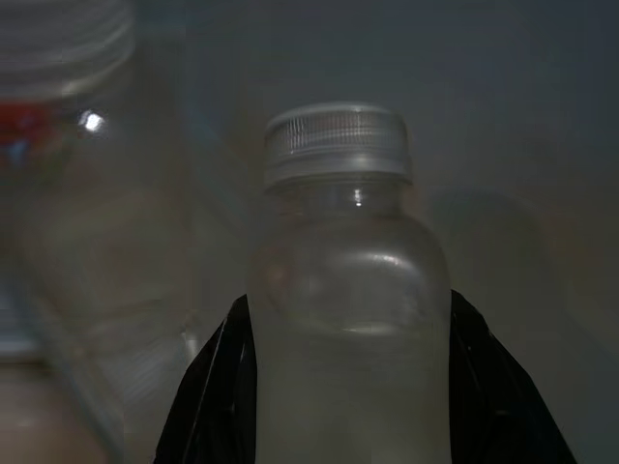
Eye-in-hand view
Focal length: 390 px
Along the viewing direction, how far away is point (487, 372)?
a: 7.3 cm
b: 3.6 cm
a
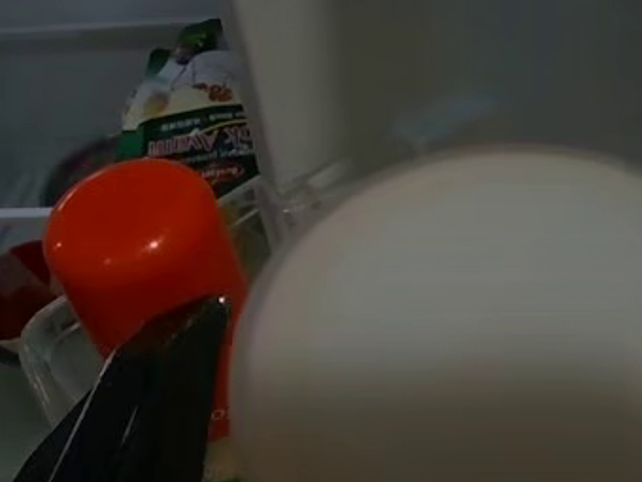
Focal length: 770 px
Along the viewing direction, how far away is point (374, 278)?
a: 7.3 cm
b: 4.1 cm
a
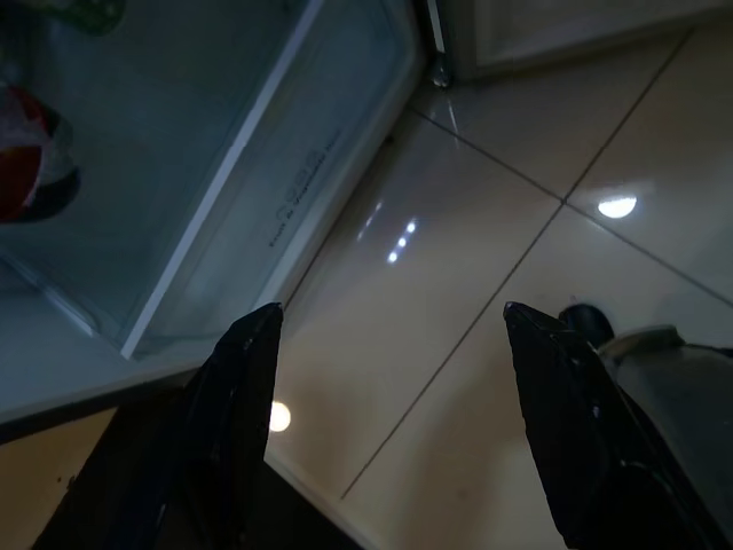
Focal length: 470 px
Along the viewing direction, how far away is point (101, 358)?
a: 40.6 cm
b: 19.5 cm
a
